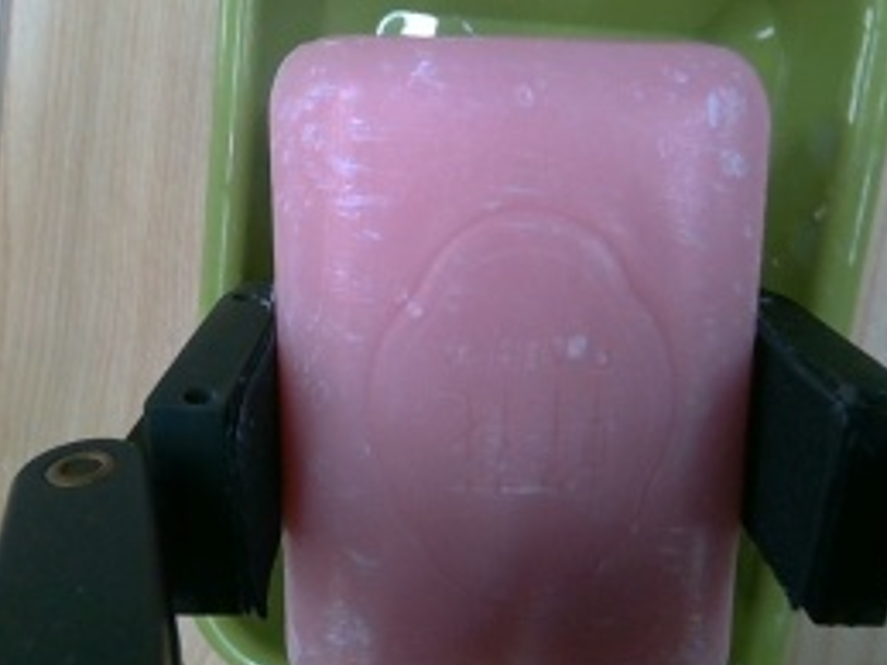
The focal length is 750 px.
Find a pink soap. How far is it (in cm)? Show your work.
Location: (518, 375)
Endpoints: (279, 375), (748, 375)
Size in the image = 748 − 279 = 469 px
Real size ≈ 4.8 cm
Distance from the camera = focal length × real size / size in the image = 750 × 4.8 / 469 = 7.7 cm
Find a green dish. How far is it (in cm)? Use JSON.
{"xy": [864, 32], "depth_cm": 9.5}
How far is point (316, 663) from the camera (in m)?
0.080
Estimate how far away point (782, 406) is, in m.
0.076
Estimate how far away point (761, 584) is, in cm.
10.6
